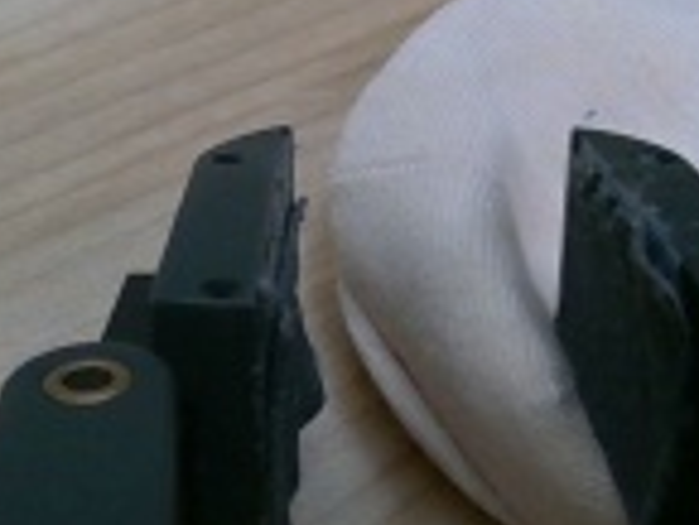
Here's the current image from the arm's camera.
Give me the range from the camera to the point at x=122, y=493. Estimated at 6.1 cm.
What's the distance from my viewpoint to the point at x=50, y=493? Depth: 6.1 cm.
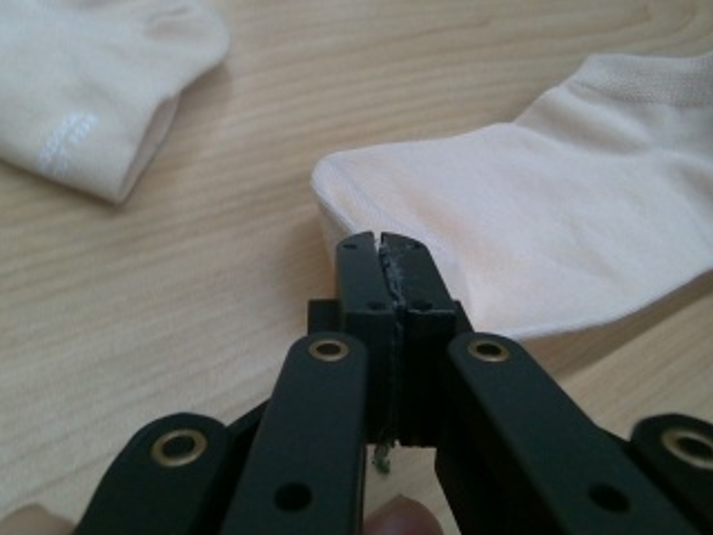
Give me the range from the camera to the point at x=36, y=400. Estimated at 10.0 cm.
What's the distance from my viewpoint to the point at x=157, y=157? Depth: 14.3 cm.
